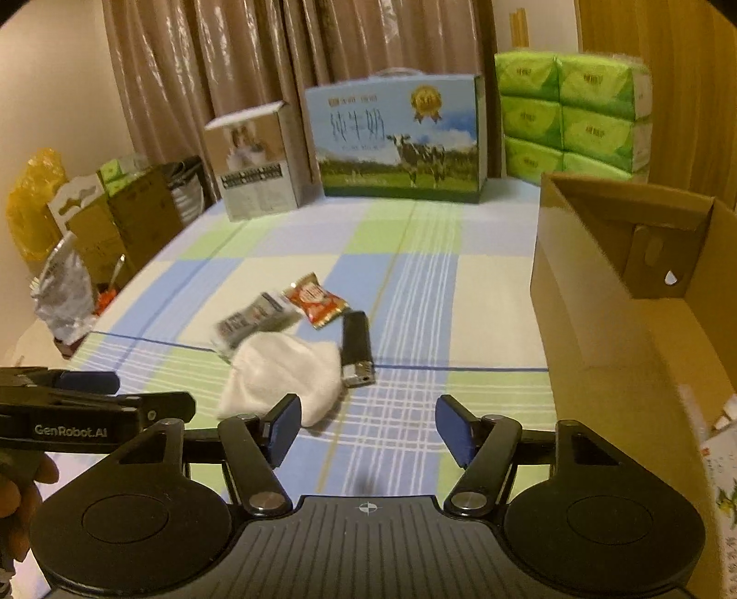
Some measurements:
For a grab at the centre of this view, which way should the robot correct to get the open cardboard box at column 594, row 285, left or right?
right
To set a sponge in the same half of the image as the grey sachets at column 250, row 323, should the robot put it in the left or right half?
left
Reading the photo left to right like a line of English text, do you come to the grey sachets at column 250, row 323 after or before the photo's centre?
before
